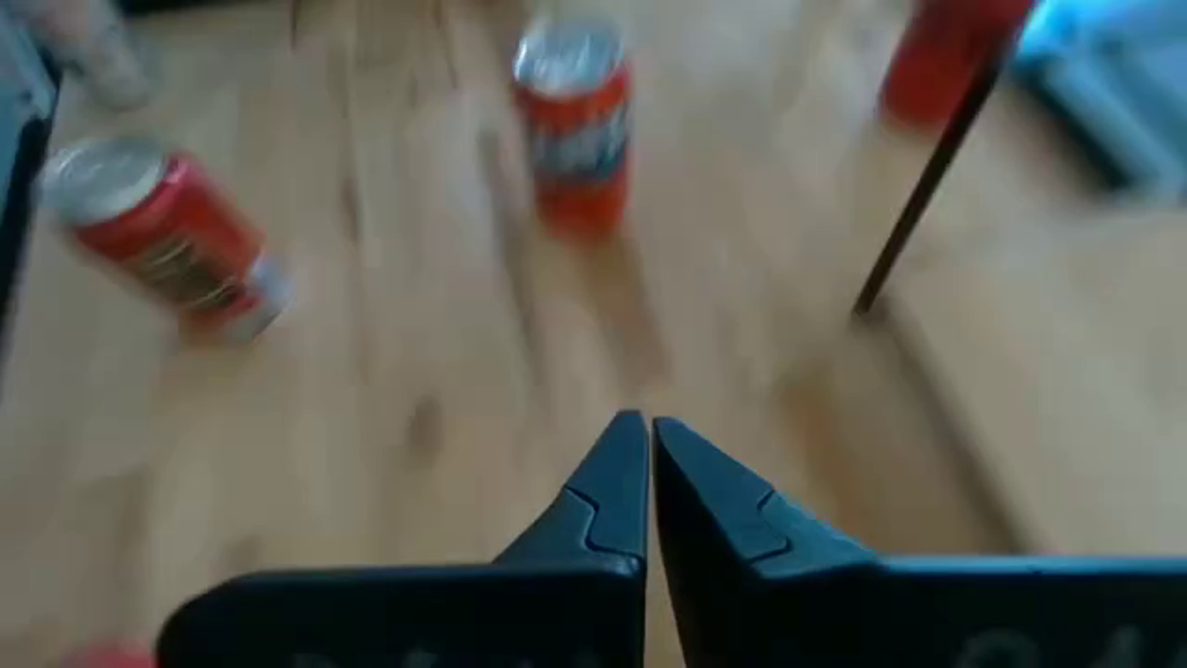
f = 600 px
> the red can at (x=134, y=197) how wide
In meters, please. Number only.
0.058
